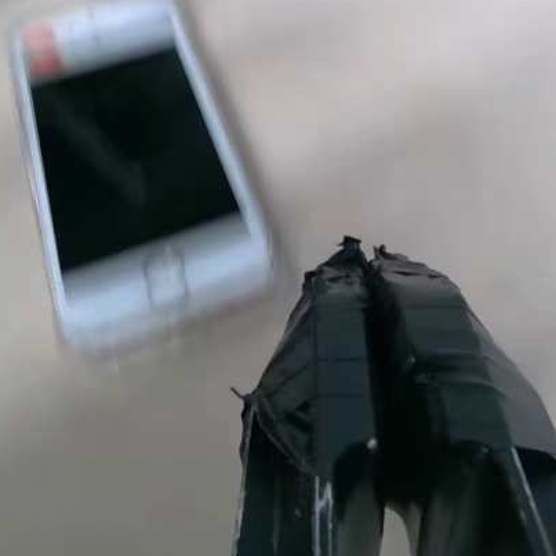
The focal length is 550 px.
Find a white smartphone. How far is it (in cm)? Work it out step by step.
Pixel: (156, 239)
Endpoints: (33, 194), (232, 143)
Apparent span = sqrt((232 - 33)^2 + (194 - 143)^2) = 205 px
Actual span ≈ 5.9 cm
Distance = focal length * actual span / apparent span = 550 * 5.9 / 205 = 15.8 cm
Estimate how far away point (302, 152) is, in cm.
16.3
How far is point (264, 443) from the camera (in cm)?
6.2
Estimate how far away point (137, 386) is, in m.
0.13
